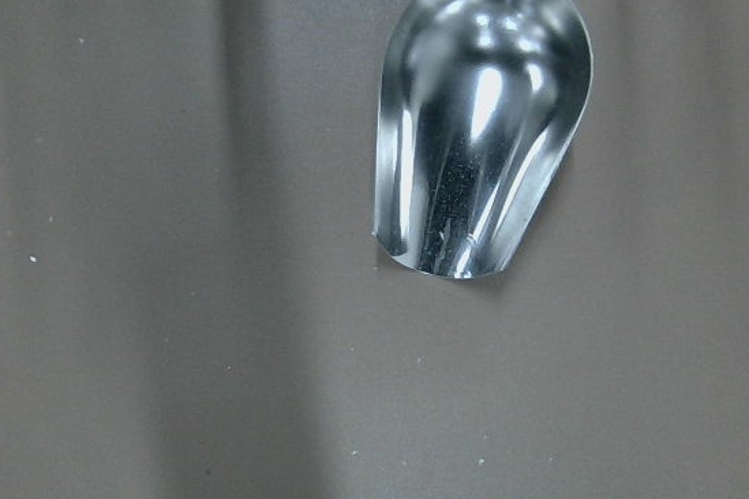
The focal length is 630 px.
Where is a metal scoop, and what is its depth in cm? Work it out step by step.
Position in the image: (486, 81)
Edges: (381, 93), (574, 131)
Size in pixels = √((574 − 381)² + (131 − 93)²) = 197 px
Actual size ≈ 9.4 cm
Depth = focal length × actual size / size in pixels = 630 × 9.4 / 197 = 30.1 cm
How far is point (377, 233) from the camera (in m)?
0.32
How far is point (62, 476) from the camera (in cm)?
33.9
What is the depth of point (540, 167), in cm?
30.6
